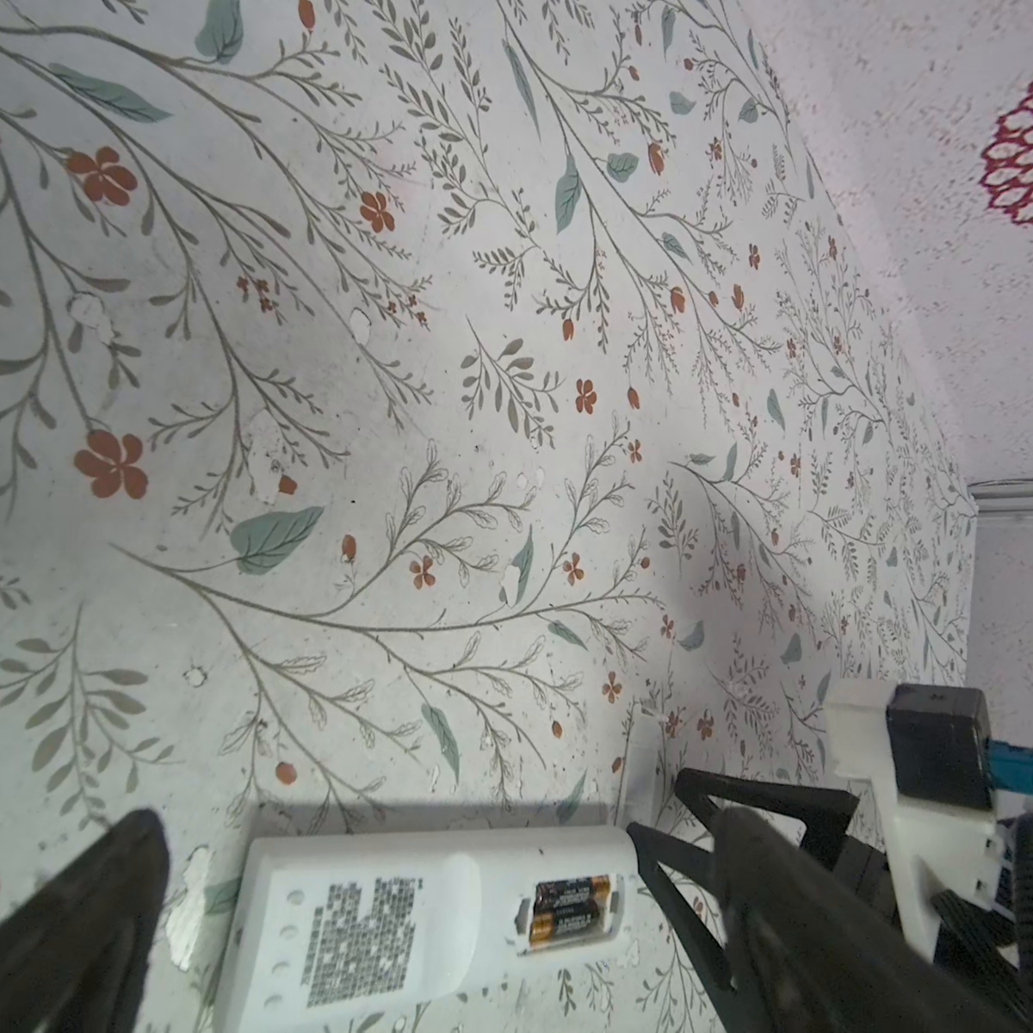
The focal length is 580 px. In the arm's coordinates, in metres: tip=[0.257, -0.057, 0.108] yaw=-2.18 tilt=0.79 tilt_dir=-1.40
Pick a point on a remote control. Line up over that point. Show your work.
Remote control: at (384, 921)
Spot straight below the gripper: (239, 704)
Offset right in the picture ≈ 0.042 m
Offset up in the picture ≈ -0.068 m
Picture right, in the arm's axes = (cos(yaw), sin(yaw)) = (cos(-2.18), sin(-2.18)) = (-0.572, -0.820)
Picture up, in the arm's axes = (-sin(yaw), cos(yaw)) = (0.820, -0.572)
Move = offset right × picture right + offset up × picture up = 0.042 × (-0.572, -0.820) + (-0.068) × (0.820, -0.572) = (-0.080, 0.004) m
New position = tip + move = (0.257, -0.057) + (-0.080, 0.004) = (0.177, -0.053) m
Distance to move = √((-0.080)² + 0.004²) = 0.080 m
Lined up before moving (within 0.02 m)? 0.080 ≥ 0.02, so no
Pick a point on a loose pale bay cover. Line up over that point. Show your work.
Loose pale bay cover: at (640, 778)
Spot straight below the gripper: (239, 704)
Offset right in the picture ≈ 0.206 m
Offset up in the picture ≈ -0.067 m
Picture right, in the arm's axes = (cos(yaw), sin(yaw)) = (cos(-2.18), sin(-2.18)) = (-0.572, -0.820)
Picture up, in the arm's axes = (-sin(yaw), cos(yaw)) = (0.820, -0.572)
Move = offset right × picture right + offset up × picture up = 0.206 × (-0.572, -0.820) + (-0.067) × (0.820, -0.572) = (-0.173, -0.131) m
New position = tip + move = (0.257, -0.057) + (-0.173, -0.131) = (0.084, -0.188) m
Distance to move = √((-0.173)² + (-0.131)²) = 0.217 m
Lined up before moving (within 0.02 m)? 0.217 ≥ 0.02, so no
